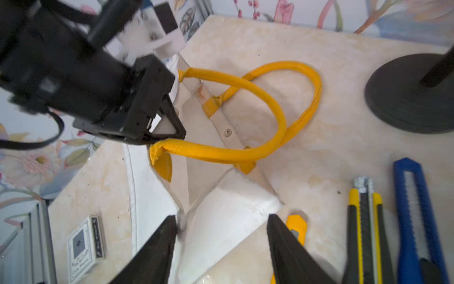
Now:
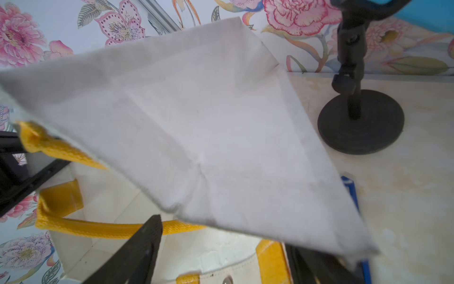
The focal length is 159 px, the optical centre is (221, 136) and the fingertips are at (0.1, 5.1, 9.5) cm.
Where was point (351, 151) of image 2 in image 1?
[414, 127]
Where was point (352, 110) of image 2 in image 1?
[434, 74]
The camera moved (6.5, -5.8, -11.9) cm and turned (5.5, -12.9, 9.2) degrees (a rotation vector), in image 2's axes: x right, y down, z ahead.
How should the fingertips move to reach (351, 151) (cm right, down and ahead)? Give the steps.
In image 1: (414, 127)
Lens distortion: small
With the camera's turn undone = (414, 127) rotated by (-5.5, 12.9, -9.2) degrees = (529, 95)
Shift in x = 529 − 351 = 178 px
Pixels from centre = 529 − 221 = 308 px
Depth = (focal length × move right − pixels from centre × move ahead) / shift = (159 × 6.5 − 308 × (-11.9)) / 178 = (1033.5 − (-3665.2)) / 178 = 4698.7 / 178 = 26.4 cm
Right of the camera = (x − centre x) × depth / focal length = (351 − 221) × 26.4 / 159 = 21.6 cm
Down from the camera = (y − centre y) × depth / focal length = (151 − 136) × 26.4 / 159 = 2.5 cm
Offset = (right, down, depth) − fingertips = (21.6, 2.5, 26.4) − (0.1, 5.1, 9.5) = (21.5, -2.6, 16.9) cm
If I closed now, would that point be between the fingertips? no
